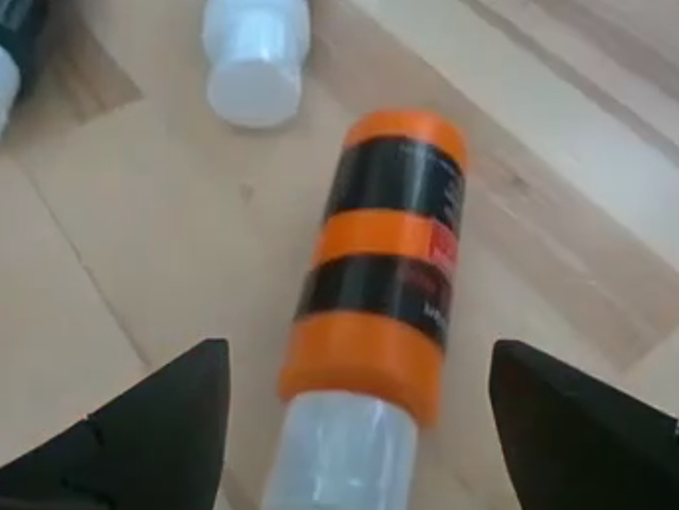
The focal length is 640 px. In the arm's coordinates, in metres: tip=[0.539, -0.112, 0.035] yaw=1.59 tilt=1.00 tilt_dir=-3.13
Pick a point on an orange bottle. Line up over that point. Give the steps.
Orange bottle: pixel (370, 295)
Going straight down, the gripper lands at: (370, 393)
Error right in the picture ≈ 0.000 m
Error up in the picture ≈ 0.019 m
Picture right, in the arm's axes = (cos(yaw), sin(yaw)) = (cos(1.59), sin(1.59)) = (-0.019, 1.000)
Picture up, in the arm's axes = (-sin(yaw), cos(yaw)) = (-1.000, -0.019)
Move = error right × picture right + error up × picture up = 0.000 × (-0.019, 1.000) + 0.019 × (-1.000, -0.019) = (-0.019, 0.000) m
New position = tip + move = (0.539, -0.112) + (-0.019, 0.000) = (0.520, -0.112) m
Length of the move = √((-0.019)² + 0.000²) = 0.019 m
Lined up already (within 0.02 m)? 0.019 < 0.02, so yes
